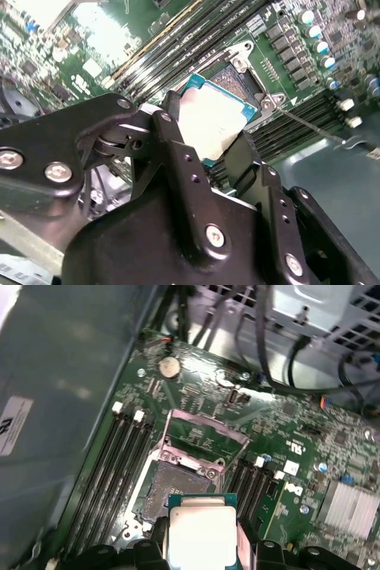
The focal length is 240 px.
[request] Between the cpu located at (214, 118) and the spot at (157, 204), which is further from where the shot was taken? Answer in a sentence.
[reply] Between the spot at (157, 204) and the cpu located at (214, 118), the one lying at greater depth is the cpu located at (214, 118).
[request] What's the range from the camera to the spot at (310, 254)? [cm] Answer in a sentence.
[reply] Judging by eye, the spot at (310, 254) is 9.5 cm from the camera.
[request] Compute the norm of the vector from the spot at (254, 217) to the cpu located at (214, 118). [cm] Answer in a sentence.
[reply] From the spot at (254, 217) to the cpu located at (214, 118) it is 7.0 cm.
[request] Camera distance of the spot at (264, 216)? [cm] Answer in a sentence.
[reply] The depth of the spot at (264, 216) is 8.6 cm.
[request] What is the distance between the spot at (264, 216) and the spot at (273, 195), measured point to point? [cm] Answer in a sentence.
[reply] The segment joining the spot at (264, 216) and the spot at (273, 195) has a length of 1.2 cm.
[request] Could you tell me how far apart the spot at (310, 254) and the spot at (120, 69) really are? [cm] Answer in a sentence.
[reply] A straight line from the spot at (310, 254) to the spot at (120, 69) would be 18.6 cm long.
